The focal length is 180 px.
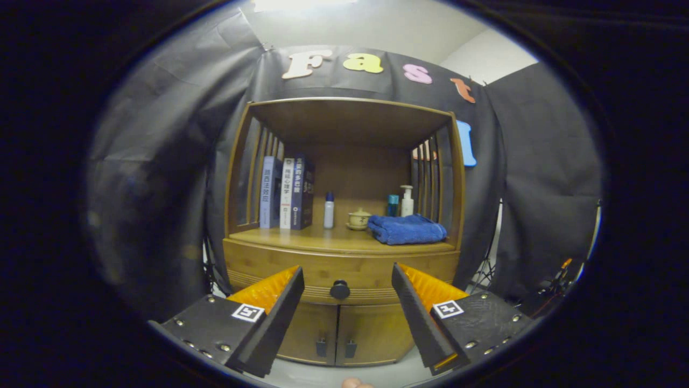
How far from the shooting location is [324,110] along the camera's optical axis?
0.411 m

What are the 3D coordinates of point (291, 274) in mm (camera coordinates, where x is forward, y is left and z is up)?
(124, 45, -67)

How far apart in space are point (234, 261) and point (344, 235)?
0.308m

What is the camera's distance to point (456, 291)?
8.2 centimetres

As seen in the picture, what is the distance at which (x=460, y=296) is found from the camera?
75 millimetres

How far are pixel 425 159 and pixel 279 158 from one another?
57.3cm

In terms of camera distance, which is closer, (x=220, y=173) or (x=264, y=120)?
(x=264, y=120)

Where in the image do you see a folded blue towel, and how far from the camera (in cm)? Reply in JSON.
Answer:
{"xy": [406, 228], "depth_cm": 39.4}

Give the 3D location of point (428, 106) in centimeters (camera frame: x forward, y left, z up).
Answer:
(76.5, -43.9, 59.8)

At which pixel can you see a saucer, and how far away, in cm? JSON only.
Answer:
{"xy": [357, 228], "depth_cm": 58.5}

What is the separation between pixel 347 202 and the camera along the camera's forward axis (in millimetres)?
709

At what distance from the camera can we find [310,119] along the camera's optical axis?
0.466 metres

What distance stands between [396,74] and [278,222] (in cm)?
110.6

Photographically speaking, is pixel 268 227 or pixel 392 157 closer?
pixel 268 227

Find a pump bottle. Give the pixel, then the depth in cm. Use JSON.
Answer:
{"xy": [407, 201], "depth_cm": 62.0}

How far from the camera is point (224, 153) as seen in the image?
0.617 m

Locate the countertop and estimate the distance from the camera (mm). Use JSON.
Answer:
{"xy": [301, 238], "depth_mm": 420}

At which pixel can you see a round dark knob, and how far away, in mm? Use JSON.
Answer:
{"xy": [339, 289], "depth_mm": 298}

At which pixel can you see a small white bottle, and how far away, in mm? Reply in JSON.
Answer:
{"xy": [329, 210], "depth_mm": 603}

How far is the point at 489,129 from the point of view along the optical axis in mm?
792

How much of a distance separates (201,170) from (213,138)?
18.0 centimetres

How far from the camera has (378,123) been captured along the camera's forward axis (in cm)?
47.9

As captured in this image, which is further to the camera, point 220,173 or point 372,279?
point 220,173
